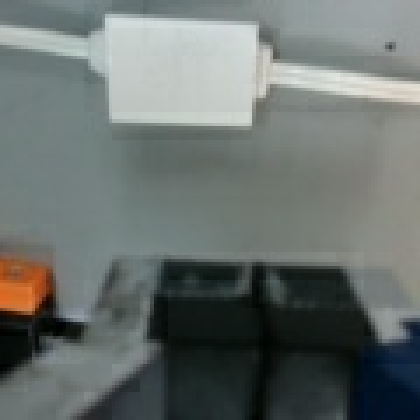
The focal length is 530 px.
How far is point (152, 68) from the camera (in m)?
0.157
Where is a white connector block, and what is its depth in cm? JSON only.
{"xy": [162, 71], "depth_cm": 15.8}
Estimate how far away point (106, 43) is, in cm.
15.5
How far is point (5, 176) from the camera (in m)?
0.208
